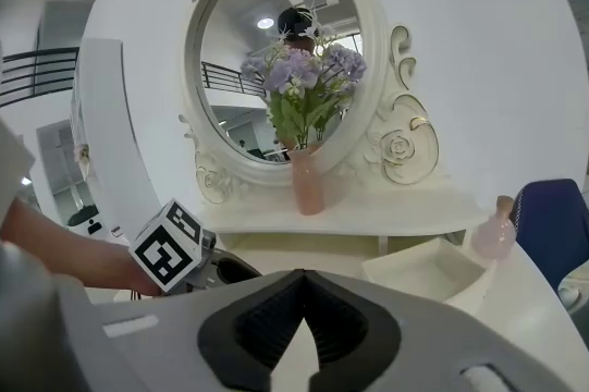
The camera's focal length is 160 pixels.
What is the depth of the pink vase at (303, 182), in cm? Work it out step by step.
Actual span ≈ 5.3 cm
Endpoints: (293, 184), (320, 179)
Apparent span = √((320 − 293)² + (184 − 179)²) = 27 px
Distance from the camera = focal length × actual span / apparent span = 160 × 5.3 / 27 = 31.4 cm
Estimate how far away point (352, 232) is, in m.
0.251
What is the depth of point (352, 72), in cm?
18.2
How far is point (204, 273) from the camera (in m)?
0.176
